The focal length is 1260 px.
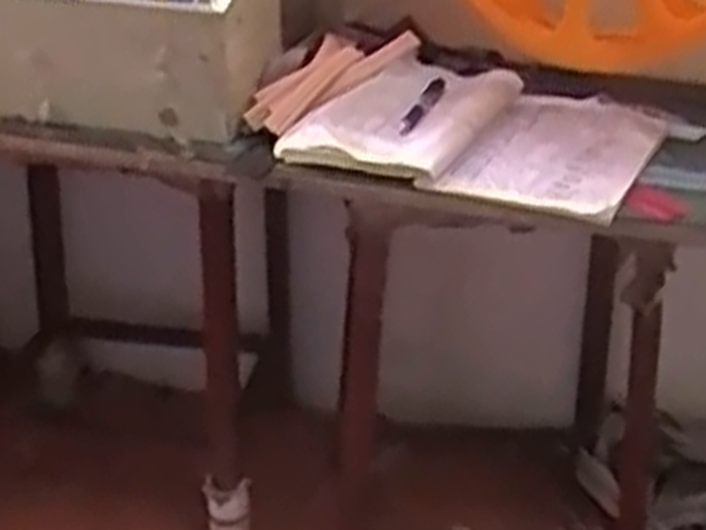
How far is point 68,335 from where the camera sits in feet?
5.134

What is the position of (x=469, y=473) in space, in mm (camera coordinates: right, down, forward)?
(138, 245, 1474)

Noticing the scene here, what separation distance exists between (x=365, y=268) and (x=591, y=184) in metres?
0.241

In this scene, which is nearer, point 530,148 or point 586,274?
point 530,148

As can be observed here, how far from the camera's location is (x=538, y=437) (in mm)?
1501

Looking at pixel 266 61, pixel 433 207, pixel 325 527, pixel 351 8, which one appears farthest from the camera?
pixel 325 527

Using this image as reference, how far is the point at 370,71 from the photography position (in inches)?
47.82

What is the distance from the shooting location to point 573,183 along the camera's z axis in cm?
105.2

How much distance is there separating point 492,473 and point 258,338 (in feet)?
1.076

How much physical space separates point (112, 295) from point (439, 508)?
473 mm

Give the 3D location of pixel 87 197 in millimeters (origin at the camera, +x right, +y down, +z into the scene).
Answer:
(-322, -81, 1554)

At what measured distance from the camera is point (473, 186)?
105.9cm

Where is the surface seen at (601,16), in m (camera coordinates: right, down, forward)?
(0.227, -0.227, 1.150)

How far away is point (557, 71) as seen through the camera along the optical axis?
1205mm

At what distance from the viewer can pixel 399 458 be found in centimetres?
151.0

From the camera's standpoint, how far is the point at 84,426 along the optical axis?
1563mm

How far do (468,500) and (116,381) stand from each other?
45.8 cm

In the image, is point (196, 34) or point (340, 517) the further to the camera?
point (340, 517)

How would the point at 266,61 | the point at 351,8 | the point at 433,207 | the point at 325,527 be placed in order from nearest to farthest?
the point at 433,207, the point at 266,61, the point at 351,8, the point at 325,527

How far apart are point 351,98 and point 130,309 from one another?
1.654ft

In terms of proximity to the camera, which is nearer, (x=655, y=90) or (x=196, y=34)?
(x=196, y=34)

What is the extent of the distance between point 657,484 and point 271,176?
577mm

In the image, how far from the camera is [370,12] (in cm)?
130.5
